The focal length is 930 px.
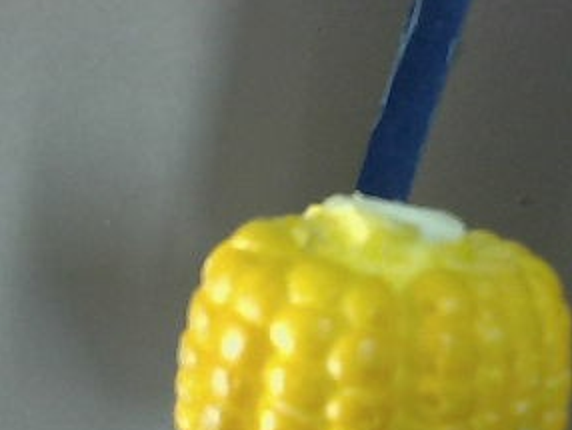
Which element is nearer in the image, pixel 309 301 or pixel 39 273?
pixel 309 301

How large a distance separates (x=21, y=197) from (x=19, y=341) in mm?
30

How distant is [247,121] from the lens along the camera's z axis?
174mm

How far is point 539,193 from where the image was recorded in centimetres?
17.8

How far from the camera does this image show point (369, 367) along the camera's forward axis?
10.5cm

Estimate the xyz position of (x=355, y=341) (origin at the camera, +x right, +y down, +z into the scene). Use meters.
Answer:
(0.008, 0.014, 0.106)

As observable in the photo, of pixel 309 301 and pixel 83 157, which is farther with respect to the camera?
pixel 83 157

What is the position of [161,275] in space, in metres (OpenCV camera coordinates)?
(-0.025, 0.012, 0.181)

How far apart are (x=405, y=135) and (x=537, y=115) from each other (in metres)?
0.025

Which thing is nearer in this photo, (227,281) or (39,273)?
(227,281)

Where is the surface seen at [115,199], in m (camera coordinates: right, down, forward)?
(-0.033, -0.003, 0.177)

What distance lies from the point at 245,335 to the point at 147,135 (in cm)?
7.2

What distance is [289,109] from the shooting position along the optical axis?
0.173 meters

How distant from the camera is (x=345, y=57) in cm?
17.1

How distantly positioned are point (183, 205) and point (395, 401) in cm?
8.2

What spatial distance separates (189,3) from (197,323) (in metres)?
0.071

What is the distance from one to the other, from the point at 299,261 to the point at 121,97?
72 mm

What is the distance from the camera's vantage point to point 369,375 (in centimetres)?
10.5

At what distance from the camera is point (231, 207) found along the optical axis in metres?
0.178

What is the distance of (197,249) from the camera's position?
180 mm

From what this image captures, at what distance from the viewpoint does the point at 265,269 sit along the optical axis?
0.377ft
